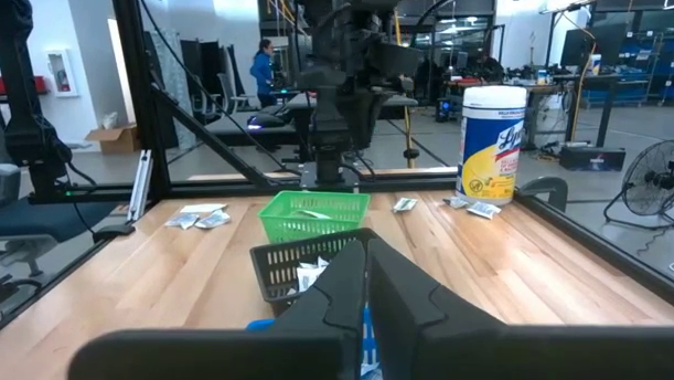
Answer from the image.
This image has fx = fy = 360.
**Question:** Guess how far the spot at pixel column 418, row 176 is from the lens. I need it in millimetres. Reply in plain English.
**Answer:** In camera coordinates, the spot at pixel column 418, row 176 has a depth of 809 millimetres.

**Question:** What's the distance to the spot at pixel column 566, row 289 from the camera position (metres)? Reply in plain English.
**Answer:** Relative to the camera, the spot at pixel column 566, row 289 sits at a depth of 0.418 metres.

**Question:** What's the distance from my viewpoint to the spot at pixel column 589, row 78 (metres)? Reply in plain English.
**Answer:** In camera coordinates, the spot at pixel column 589, row 78 has a depth of 3.273 metres.

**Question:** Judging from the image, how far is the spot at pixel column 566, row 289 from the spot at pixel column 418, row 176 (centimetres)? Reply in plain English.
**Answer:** The segment joining the spot at pixel column 566, row 289 and the spot at pixel column 418, row 176 has a length of 42.8 centimetres.

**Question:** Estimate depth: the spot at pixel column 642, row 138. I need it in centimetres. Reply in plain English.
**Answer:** The range from the camera to the spot at pixel column 642, row 138 is 350.7 centimetres.

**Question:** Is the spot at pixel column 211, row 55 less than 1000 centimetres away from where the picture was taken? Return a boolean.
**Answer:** true

